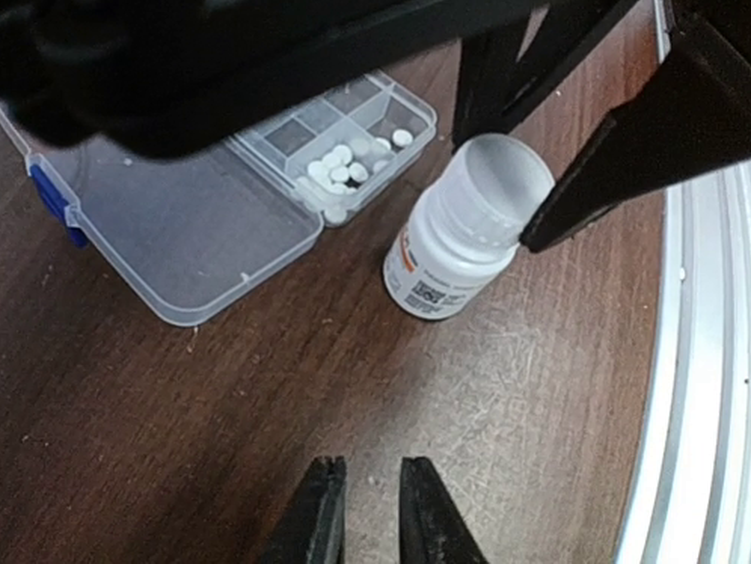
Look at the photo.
[request] With the camera turned upside down around its lens axis, which side of the white cap at pixel (493, 186) would the blue latch be on, right or left?
[reply] right
[request] If I want to set a napkin beside the blue latch on the side facing the white bottle at pixel (456, 243), which side of the blue latch is that in the image, left or right?
[reply] right
[request] Which side of centre, left or right, is the only one the part of the pill organizer at pixel (195, 231) is absent from?
[reply] right
